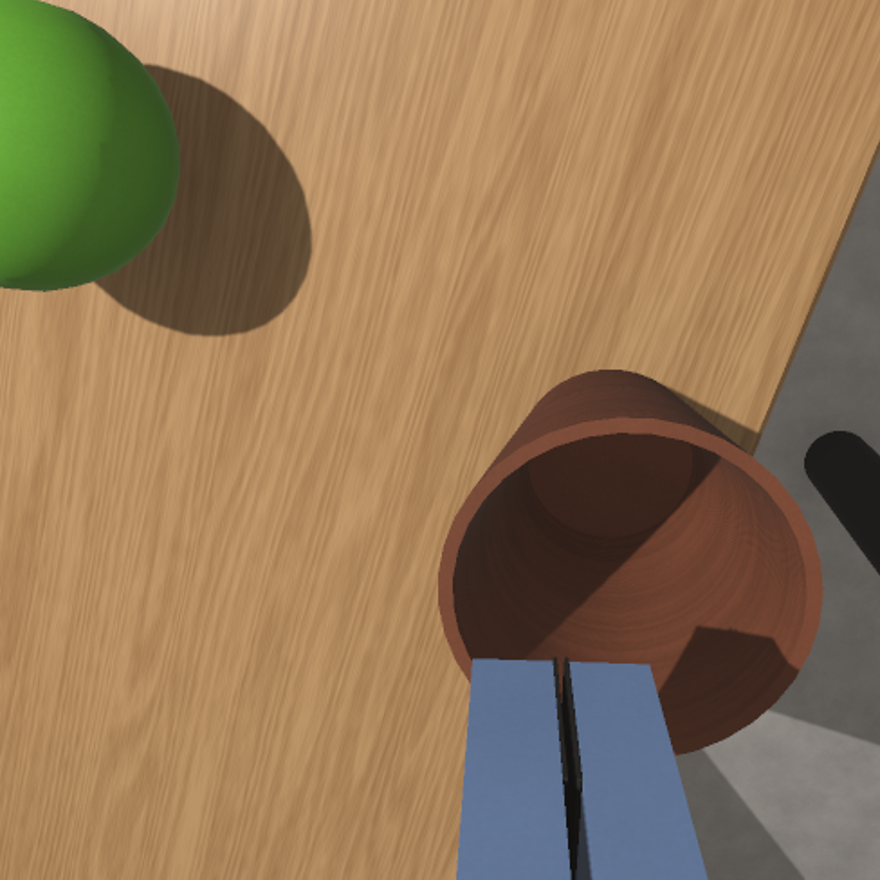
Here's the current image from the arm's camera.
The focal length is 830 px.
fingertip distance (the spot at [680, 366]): 12.5 cm
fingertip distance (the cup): 10.9 cm
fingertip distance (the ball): 14.5 cm
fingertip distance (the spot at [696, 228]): 13.8 cm
